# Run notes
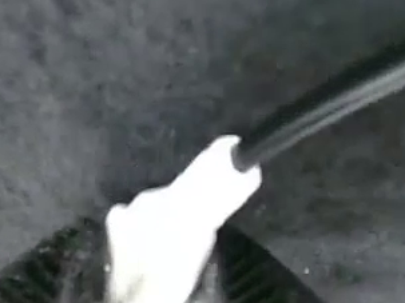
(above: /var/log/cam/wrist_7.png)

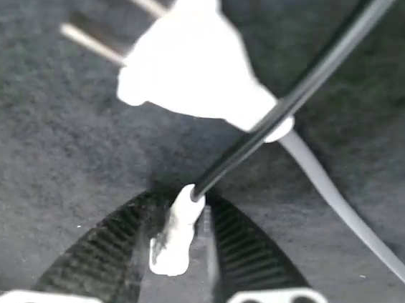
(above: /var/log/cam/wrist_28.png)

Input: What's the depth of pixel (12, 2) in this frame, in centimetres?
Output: 6.6
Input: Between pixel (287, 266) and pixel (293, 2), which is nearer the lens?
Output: pixel (293, 2)
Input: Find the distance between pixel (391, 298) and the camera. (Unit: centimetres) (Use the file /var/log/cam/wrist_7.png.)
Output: 14.6
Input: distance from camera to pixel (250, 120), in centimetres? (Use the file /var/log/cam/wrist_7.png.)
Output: 10.0
